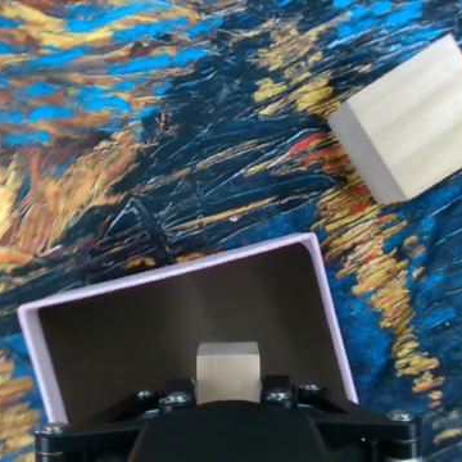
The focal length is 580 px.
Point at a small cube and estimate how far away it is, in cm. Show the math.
Pixel: (420, 123)
Endpoints: (386, 74), (449, 175)
Size in pixels = sqrt((449 - 386)^2 + (175 - 74)^2) = 119 px
True size ≈ 5.9 cm
Depth = focal length * true size / size in pixels = 580 * 5.9 / 119 = 28.8 cm
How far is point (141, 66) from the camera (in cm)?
34.3
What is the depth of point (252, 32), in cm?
34.2
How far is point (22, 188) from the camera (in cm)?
34.4
